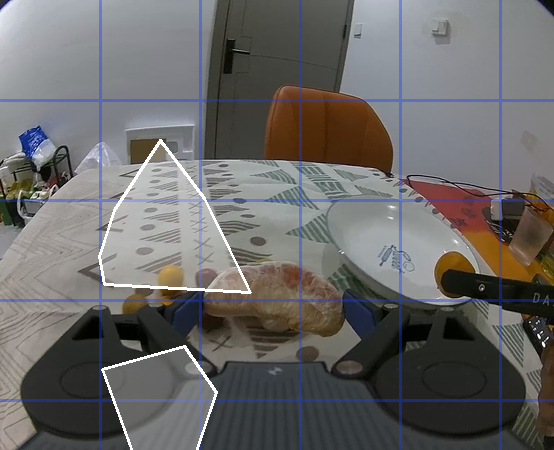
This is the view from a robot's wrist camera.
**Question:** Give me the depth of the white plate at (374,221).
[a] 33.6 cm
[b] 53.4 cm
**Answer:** [a]

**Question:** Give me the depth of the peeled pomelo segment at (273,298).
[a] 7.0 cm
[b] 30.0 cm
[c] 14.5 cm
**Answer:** [c]

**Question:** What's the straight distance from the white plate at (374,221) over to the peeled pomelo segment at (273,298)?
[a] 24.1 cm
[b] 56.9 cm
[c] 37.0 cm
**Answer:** [a]

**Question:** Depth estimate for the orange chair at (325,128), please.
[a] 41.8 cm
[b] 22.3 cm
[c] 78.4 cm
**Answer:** [c]

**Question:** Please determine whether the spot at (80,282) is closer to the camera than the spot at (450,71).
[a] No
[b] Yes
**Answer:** [b]

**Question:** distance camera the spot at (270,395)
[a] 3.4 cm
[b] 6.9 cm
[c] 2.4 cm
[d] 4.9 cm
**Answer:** [d]

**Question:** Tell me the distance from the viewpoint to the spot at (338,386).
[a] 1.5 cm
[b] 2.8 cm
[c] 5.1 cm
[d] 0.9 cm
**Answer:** [c]

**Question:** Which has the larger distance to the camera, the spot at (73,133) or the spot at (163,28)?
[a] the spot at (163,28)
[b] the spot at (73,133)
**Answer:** [b]

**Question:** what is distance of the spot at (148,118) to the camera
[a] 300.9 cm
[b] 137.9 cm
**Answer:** [b]

